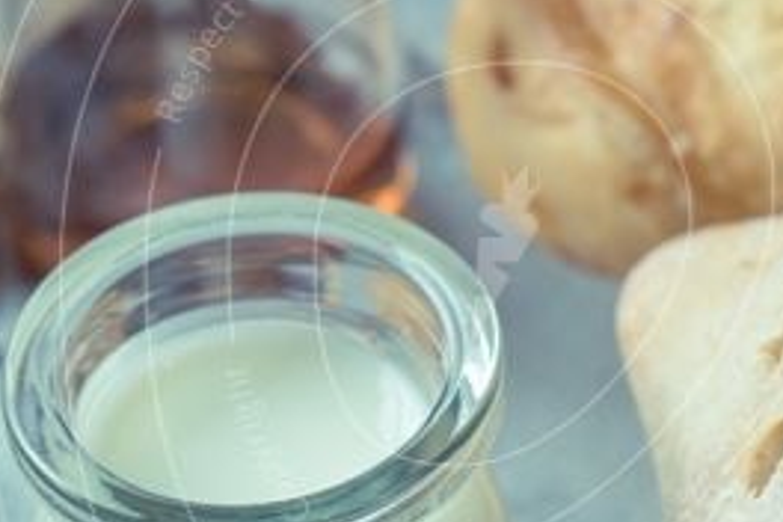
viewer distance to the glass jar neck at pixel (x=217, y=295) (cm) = 55
